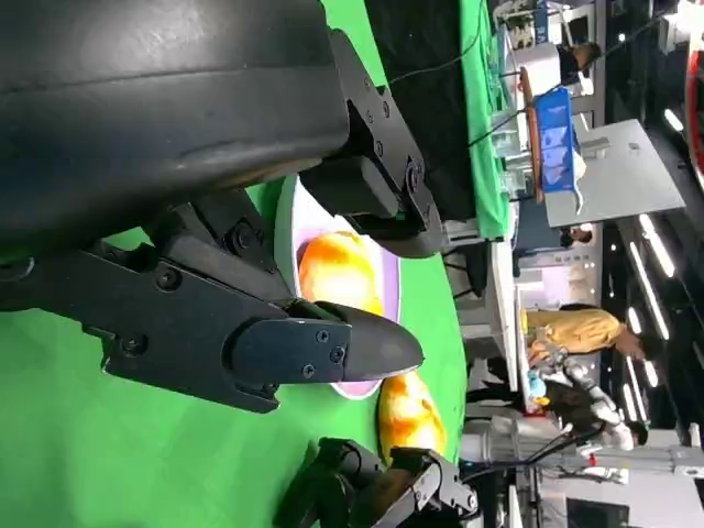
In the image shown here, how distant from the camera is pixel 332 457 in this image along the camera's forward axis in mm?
263

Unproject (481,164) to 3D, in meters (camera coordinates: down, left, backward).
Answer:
(-0.230, -0.278, -0.977)

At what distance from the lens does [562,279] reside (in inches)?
222.77

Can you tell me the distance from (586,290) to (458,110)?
5429 millimetres

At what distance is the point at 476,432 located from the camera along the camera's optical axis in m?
2.746

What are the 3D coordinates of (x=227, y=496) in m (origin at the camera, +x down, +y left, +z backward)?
(0.112, 0.063, -0.207)

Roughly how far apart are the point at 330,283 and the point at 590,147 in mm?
1550

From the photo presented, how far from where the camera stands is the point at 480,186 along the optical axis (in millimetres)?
1009

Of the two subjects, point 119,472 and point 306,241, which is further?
point 306,241

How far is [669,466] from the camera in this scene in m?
2.267

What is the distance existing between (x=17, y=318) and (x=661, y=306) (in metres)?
6.423

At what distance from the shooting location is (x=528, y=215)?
5.545ft

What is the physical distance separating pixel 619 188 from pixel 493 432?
6.033 feet

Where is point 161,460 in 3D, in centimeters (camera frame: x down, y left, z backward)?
(8.0, 8.0, -17.5)

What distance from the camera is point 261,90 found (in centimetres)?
7.2

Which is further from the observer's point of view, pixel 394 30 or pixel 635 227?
pixel 635 227

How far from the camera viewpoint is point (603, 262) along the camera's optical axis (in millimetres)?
5540

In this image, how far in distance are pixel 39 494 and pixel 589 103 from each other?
709.9 centimetres

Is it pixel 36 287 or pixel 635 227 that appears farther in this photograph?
pixel 635 227

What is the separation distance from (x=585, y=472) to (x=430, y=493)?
2974 millimetres

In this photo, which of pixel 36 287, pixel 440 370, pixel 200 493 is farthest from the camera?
pixel 440 370

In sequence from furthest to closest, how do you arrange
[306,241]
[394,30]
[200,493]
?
[394,30] > [306,241] > [200,493]

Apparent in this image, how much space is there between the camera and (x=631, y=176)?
1380mm
